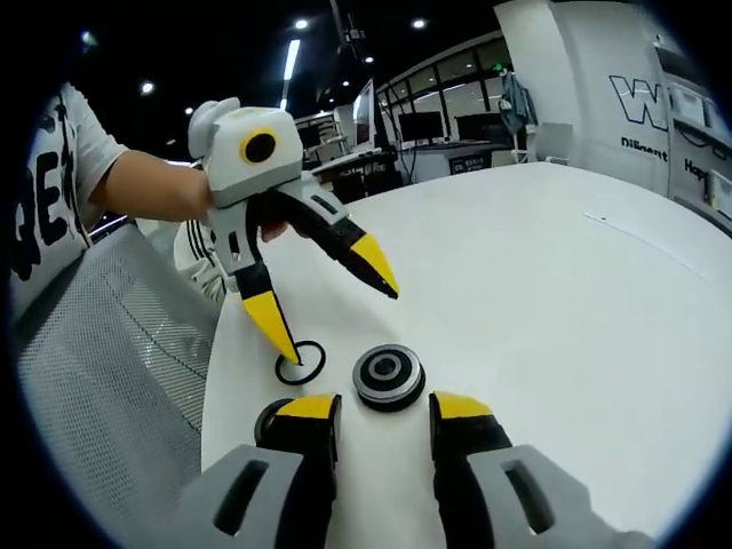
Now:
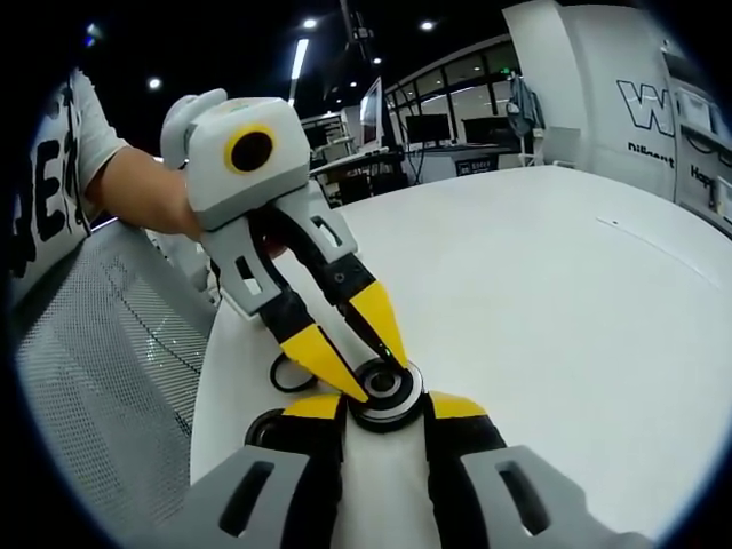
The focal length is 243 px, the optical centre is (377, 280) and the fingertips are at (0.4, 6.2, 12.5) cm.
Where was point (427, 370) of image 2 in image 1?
[429, 368]
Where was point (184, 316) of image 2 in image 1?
[184, 317]
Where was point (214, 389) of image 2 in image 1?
[222, 384]
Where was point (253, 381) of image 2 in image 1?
[259, 374]
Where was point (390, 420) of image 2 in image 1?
[391, 400]
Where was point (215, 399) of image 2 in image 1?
[223, 394]
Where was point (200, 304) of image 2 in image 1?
[203, 303]
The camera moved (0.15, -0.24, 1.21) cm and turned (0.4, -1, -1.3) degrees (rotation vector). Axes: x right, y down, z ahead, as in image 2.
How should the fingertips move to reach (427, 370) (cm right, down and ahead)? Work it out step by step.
Same point in image 1: (429, 368)
Lens distortion: too large to triangulate
Depth ~ 14.1 cm
Right of the camera ~ 3.1 cm
Down from the camera ~ 5.6 cm
Offset = (right, down, depth) - fingertips = (3.1, 5.6, 14.1) - (0.4, 6.2, 12.5) = (2.7, -0.6, 1.6) cm
If I closed now, would that point be between the fingertips? no
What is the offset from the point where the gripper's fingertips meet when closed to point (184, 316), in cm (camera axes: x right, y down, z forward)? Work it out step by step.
Same point in image 1: (184, 317)
Lens distortion: too large to triangulate
Depth ~ 22.1 cm
Right of the camera ~ -23.1 cm
Down from the camera ~ 4.3 cm
Offset = (right, down, depth) - fingertips = (-23.1, 4.3, 22.1) - (0.4, 6.2, 12.5) = (-23.5, -1.9, 9.6) cm
If I closed now, would that point be between the fingertips? no
